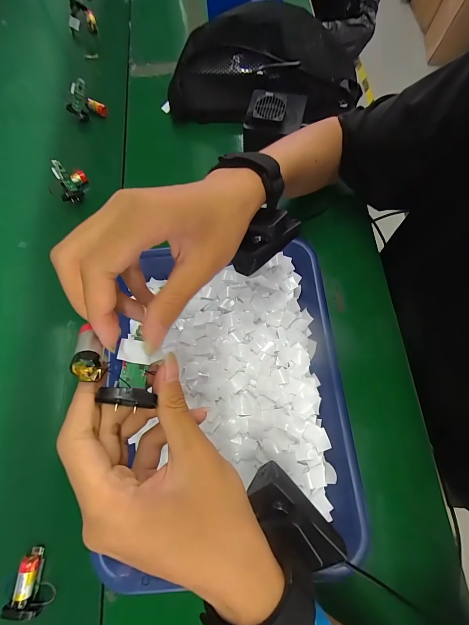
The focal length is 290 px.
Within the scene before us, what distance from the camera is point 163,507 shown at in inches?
5.23

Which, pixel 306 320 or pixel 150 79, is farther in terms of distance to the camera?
pixel 150 79

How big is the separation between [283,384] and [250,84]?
431 mm

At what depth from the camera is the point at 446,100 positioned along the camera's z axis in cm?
21.8

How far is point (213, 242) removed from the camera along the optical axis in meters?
0.177

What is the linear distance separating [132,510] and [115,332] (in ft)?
0.285

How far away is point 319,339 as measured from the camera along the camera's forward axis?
1.036 feet

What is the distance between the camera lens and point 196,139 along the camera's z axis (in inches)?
19.22

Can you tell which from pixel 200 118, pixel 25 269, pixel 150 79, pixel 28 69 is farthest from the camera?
pixel 28 69

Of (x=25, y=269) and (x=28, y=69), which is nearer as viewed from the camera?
(x=25, y=269)

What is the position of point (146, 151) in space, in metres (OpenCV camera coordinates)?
(-0.161, -0.293, 0.522)

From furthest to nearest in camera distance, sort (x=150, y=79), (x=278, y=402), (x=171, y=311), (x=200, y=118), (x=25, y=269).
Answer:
1. (x=150, y=79)
2. (x=200, y=118)
3. (x=25, y=269)
4. (x=278, y=402)
5. (x=171, y=311)

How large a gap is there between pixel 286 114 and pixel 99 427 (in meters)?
0.423

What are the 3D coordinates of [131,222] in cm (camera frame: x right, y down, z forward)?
(-5.3, -4.6, 14.8)

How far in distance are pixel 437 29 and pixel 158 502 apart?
2.279 m

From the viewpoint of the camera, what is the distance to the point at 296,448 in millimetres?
292

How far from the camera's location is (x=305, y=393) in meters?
0.305

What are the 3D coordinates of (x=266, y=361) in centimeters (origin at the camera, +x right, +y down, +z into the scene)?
(3.6, 5.5, 32.2)

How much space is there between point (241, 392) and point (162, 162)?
455 millimetres

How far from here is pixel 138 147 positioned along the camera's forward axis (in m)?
0.516

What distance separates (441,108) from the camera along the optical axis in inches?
8.72

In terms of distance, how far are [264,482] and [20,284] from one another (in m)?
0.416

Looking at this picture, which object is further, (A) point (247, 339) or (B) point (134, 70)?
(B) point (134, 70)
